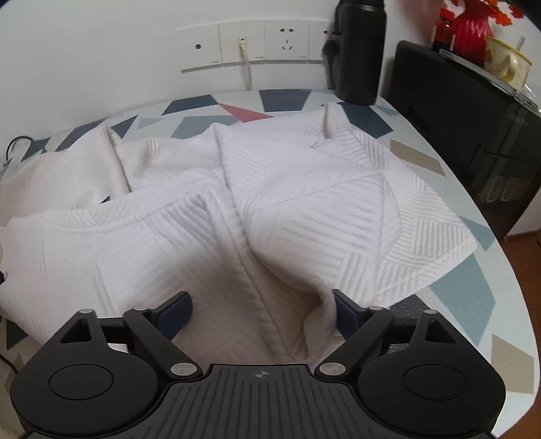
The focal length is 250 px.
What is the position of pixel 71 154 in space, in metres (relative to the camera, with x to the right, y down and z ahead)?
(-0.263, -0.112, 0.272)

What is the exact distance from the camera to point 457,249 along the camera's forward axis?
0.626 ft

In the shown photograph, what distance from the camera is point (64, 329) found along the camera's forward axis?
0.066m

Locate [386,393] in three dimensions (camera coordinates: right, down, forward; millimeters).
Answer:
(29, 36, 44)

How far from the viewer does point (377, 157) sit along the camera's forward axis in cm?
27.9

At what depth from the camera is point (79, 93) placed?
0.413 metres

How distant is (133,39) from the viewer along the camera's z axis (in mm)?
353

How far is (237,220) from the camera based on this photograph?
5.55 inches

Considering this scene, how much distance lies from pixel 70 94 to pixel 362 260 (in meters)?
0.677

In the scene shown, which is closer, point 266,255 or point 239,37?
point 266,255

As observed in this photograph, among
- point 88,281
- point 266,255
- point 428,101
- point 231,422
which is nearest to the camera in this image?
point 231,422

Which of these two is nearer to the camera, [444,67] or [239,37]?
[444,67]

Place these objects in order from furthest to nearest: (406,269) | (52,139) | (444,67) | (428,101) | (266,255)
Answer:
(52,139), (428,101), (444,67), (406,269), (266,255)

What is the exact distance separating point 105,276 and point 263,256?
112 millimetres

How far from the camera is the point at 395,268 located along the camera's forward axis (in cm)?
19.5

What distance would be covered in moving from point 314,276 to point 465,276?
0.186m

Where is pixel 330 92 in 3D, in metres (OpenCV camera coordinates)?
(0.149, -0.292, 0.450)

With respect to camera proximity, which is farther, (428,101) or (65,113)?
(65,113)

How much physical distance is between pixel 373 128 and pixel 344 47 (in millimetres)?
174

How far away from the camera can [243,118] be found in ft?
1.246

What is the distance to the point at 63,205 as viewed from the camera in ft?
0.790

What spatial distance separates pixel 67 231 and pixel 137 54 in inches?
16.91

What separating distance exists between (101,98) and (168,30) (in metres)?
0.222
